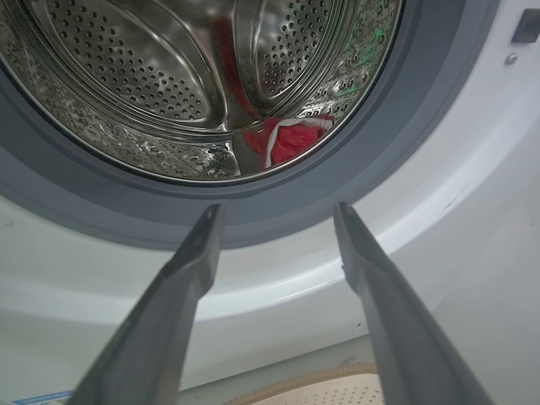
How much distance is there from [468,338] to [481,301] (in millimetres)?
94

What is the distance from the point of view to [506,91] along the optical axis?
0.208m

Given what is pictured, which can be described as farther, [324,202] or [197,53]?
[197,53]

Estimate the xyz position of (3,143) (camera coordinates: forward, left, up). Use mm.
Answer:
(161, 153, 34)

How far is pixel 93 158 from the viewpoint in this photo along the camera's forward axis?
0.249 metres

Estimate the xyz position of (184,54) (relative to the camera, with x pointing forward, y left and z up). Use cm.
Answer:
(48.7, 15.0, 26.1)

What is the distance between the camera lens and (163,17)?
439 millimetres

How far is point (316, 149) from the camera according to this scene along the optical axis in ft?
0.994

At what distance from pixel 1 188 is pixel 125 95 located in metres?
0.408

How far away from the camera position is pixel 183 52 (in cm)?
48.3

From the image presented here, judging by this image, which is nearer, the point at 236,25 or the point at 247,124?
the point at 236,25

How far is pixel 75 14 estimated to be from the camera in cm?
42.1

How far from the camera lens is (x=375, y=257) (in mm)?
77

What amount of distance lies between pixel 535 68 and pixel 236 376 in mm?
524

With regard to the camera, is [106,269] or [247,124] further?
[247,124]

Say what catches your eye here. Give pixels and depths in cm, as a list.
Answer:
- perforated steel drum [152,84]: 51.7 cm

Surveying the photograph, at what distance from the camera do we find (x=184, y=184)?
11.67 inches

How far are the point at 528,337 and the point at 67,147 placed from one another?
28.86 inches
